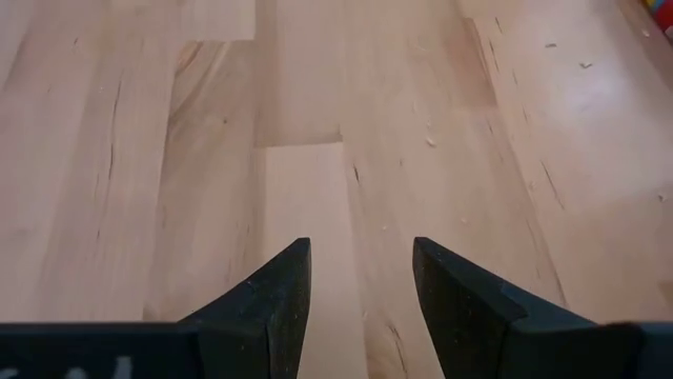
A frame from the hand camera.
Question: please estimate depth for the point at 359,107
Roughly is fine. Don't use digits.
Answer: nineteen centimetres

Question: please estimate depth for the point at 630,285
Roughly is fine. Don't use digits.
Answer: sixteen centimetres

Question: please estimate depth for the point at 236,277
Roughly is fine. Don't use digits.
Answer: fifteen centimetres

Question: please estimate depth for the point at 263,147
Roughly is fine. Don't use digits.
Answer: eighteen centimetres

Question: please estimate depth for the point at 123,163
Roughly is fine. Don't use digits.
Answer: seventeen centimetres

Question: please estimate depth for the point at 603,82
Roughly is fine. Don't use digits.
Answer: twenty-one centimetres

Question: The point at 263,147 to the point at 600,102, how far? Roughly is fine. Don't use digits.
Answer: twenty centimetres

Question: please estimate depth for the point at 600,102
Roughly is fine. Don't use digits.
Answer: twenty centimetres

